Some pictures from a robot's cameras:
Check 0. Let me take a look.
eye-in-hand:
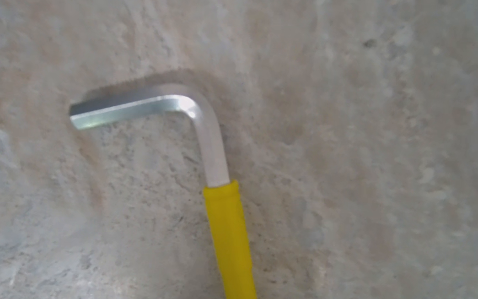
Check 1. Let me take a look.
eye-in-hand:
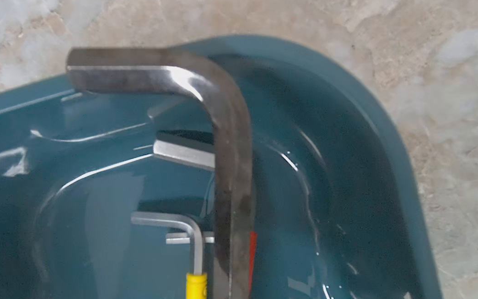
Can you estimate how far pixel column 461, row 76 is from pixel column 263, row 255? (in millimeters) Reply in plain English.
A straight line from pixel column 263, row 255 to pixel column 461, row 76 would be 127 mm long.
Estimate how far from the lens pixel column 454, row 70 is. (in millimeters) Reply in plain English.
In camera coordinates, pixel column 454, row 70 has a depth of 159 mm.
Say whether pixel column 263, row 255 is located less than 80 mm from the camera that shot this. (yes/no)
No.
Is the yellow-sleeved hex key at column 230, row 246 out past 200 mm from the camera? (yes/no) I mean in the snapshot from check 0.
No.
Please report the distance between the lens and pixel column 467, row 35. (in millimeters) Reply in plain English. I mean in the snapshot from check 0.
Measured from the camera, pixel column 467, row 35 is 83 mm away.
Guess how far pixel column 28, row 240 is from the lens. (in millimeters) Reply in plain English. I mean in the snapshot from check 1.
The distance from the camera to pixel column 28, row 240 is 141 mm.
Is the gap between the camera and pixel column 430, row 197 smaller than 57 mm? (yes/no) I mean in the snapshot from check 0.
No.
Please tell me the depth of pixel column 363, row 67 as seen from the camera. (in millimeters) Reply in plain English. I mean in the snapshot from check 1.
In camera coordinates, pixel column 363, row 67 has a depth of 160 mm.
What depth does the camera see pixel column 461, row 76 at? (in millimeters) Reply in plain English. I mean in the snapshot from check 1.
Looking through the camera, pixel column 461, row 76 is about 159 mm away.
